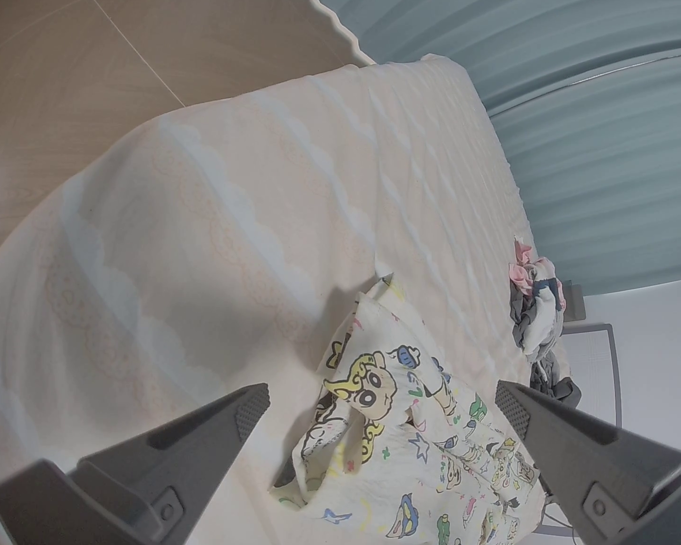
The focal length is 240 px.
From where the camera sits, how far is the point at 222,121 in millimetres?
139

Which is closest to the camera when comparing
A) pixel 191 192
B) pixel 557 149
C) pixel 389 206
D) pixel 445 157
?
pixel 191 192

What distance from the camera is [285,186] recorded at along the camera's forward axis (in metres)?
0.160

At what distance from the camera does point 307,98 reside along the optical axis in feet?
0.638

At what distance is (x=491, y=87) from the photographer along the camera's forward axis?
85.7 centimetres

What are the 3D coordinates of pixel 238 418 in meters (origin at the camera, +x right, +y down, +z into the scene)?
(-0.037, 0.051, 0.077)

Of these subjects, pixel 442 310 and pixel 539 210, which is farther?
pixel 539 210

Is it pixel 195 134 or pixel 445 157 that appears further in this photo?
pixel 445 157

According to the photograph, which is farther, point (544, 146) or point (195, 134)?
point (544, 146)

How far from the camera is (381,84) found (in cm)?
28.1

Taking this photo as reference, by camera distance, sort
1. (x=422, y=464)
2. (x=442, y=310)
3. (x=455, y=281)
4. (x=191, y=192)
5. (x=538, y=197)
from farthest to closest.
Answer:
(x=538, y=197)
(x=455, y=281)
(x=442, y=310)
(x=422, y=464)
(x=191, y=192)

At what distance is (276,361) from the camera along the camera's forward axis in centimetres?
13.4

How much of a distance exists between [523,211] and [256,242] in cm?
123.2

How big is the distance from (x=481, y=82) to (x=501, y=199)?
773mm

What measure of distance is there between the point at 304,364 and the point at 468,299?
0.271m

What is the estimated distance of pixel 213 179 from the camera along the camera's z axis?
12.9 centimetres

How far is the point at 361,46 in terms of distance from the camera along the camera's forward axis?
3.370ft

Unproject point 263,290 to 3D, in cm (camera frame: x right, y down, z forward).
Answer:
(-4.4, 1.0, 13.7)

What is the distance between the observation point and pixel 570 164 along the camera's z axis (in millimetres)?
889

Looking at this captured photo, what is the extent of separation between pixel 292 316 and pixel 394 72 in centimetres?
41.2

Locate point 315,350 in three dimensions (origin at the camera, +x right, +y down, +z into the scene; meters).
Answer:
(-0.016, 0.049, 0.151)

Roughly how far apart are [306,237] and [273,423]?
114mm

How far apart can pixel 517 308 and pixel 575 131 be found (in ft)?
3.701
